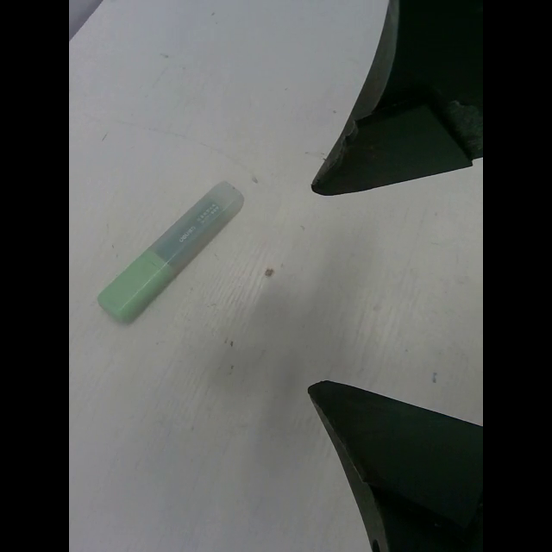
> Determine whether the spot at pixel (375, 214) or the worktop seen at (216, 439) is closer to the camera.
worktop seen at (216, 439)
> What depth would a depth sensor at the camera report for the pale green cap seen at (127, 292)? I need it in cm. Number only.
21
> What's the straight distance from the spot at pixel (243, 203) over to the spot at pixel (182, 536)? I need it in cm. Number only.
21
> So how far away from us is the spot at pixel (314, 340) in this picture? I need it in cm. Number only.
24
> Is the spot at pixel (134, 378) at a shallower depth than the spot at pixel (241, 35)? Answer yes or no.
Yes
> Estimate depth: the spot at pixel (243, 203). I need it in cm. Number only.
25
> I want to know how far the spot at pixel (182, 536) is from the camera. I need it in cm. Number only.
19
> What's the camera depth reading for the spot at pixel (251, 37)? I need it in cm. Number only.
29
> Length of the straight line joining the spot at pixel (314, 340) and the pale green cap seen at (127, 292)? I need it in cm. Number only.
13
